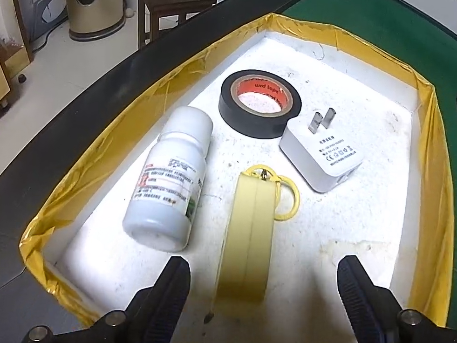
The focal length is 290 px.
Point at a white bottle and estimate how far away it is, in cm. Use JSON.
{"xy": [170, 182], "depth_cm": 13.1}
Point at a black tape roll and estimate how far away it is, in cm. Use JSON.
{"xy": [261, 103], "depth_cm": 21.7}
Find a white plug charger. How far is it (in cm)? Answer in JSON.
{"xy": [323, 158], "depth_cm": 17.1}
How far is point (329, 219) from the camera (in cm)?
17.7
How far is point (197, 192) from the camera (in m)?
0.144
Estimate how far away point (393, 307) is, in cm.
7.8
